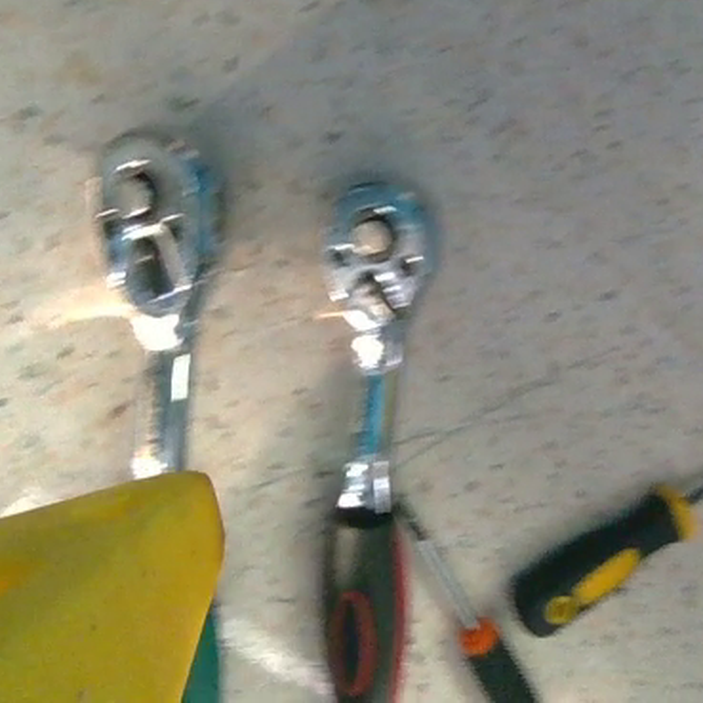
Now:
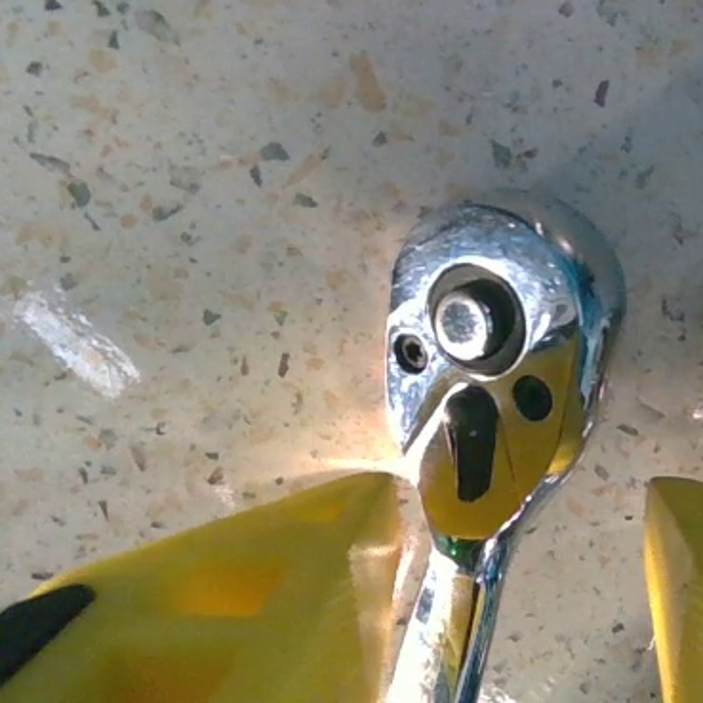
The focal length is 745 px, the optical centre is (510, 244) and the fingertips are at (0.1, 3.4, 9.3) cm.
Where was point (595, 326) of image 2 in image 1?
[207, 193]
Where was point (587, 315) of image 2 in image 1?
[202, 187]
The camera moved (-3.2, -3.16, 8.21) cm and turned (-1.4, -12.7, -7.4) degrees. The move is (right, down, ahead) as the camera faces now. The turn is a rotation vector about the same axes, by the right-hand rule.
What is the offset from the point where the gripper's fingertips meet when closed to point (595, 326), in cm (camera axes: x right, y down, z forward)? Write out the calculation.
Same point in image 1: (207, 193)
Lens distortion: small
Without the rotation = (207, 193) rotated by (1.4, 12.7, 7.4) degrees = (395, 152)
Shift in x = 395 - 595 = -200 px
Pixels from centre = 395 - 510 = -115 px
Depth = (focal length × move right - pixels from centre × move ahead) / shift = (745 × (-3.2) - (-115) × 8.21) / (-200) = (-2384 - (-944.15)) / (-200) = -1439.85 / (-200) = 7.2 cm
Right of the camera = (x - centre x) × depth / focal length = (595 - 510) × 7.2 / 745 = 0.8 cm
Down from the camera = (y - centre y) × depth / focal length = (326 - 244) × 7.2 / 745 = 0.8 cm
From the fingertips = (right, down, depth) - fingertips = (0.8, 0.8, 7.2) - (0.1, 3.4, 9.3) = (0.7, -2.6, -2.1) cm
Would the fingertips close on that exact spot? no
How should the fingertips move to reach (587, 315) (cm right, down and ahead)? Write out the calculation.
Same point in image 1: (202, 187)
Lens distortion: small
Without the rotation = (202, 187) rotated by (1.4, 12.7, 7.4) degrees = (391, 146)
Shift in x = 391 - 587 = -196 px
Pixels from centre = 391 - 510 = -119 px
Depth = (focal length × move right - pixels from centre × move ahead) / shift = (745 × (-3.2) - (-119) × 8.21) / (-196) = (-2384 - (-976.99)) / (-196) = -1407.01 / (-196) = 7.2 cm
Right of the camera = (x - centre x) × depth / focal length = (587 - 510) × 7.2 / 745 = 0.7 cm
Down from the camera = (y - centre y) × depth / focal length = (315 - 244) × 7.2 / 745 = 0.7 cm
From the fingertips = (right, down, depth) - fingertips = (0.7, 0.7, 7.2) - (0.1, 3.4, 9.3) = (0.6, -2.7, -2.1) cm
Would the fingertips close on that exact spot? no
